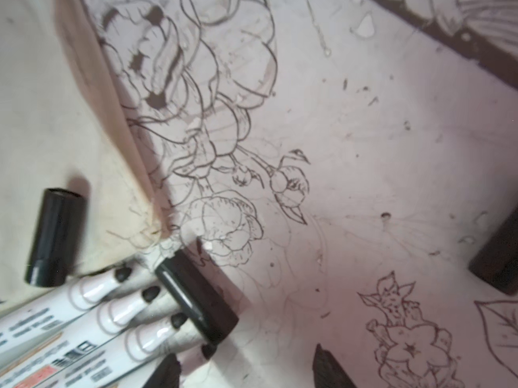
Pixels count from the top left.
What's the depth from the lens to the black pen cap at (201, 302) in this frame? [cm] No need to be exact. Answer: About 10 cm.
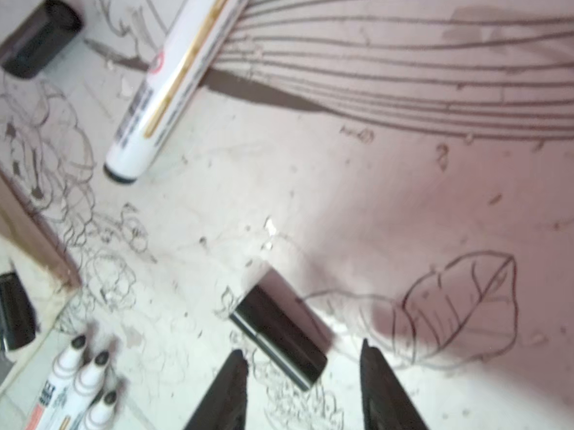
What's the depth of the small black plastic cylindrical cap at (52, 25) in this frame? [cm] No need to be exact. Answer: About 11 cm.
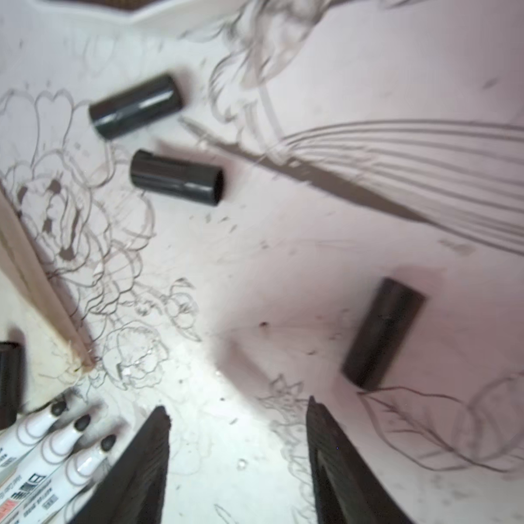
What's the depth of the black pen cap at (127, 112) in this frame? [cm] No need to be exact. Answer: About 11 cm.
